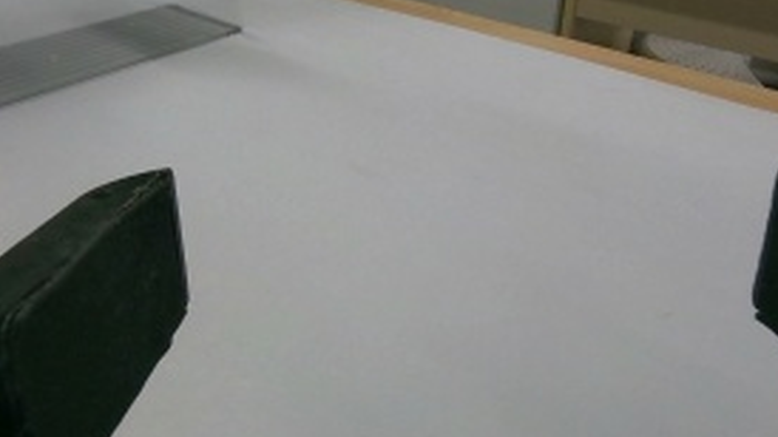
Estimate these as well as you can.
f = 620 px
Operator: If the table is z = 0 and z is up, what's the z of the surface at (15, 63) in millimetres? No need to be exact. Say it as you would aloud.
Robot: twenty-three millimetres
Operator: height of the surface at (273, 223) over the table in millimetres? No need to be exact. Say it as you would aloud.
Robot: zero millimetres
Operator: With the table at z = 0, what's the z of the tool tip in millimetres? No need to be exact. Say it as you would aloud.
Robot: ninety-nine millimetres
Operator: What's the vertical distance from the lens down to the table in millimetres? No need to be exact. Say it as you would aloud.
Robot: one hundred fifty-nine millimetres
